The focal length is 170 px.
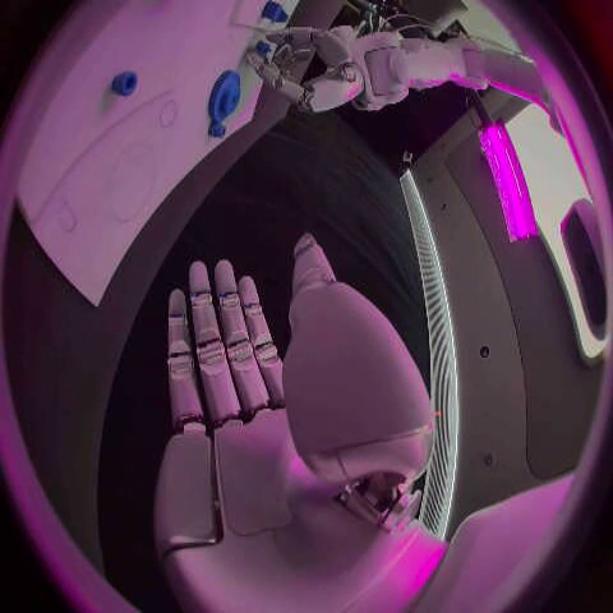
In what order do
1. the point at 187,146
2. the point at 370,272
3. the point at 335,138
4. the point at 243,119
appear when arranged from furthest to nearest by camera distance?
the point at 335,138, the point at 370,272, the point at 243,119, the point at 187,146

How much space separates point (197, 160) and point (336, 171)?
1.269 m

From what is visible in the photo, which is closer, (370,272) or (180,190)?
(180,190)

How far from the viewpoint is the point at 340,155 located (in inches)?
52.10

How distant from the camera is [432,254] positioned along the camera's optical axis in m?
1.384

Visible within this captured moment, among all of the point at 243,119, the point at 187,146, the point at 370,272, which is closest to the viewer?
the point at 187,146

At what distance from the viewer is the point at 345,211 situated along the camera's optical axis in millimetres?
1062

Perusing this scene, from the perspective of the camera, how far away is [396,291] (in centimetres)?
109.6

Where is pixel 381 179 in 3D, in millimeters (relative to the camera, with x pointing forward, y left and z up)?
(1643, -907, 1169)

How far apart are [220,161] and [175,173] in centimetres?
16.2

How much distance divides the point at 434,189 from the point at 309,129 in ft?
5.280

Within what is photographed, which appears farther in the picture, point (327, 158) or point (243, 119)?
point (327, 158)

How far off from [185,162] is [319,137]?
1.559 metres

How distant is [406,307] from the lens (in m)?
1.115

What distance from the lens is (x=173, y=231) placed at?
0.759ft

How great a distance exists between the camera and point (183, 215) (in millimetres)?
242

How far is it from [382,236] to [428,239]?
0.764 metres

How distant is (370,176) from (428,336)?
1.358 metres

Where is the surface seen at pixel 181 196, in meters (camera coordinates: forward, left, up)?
(0.211, 0.190, 0.140)

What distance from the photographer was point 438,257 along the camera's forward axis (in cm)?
133.7

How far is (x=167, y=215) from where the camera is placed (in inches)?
7.68

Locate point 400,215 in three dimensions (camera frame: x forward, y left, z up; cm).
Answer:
(159.2, -107.1, 79.9)

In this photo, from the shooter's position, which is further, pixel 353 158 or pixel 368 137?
pixel 368 137
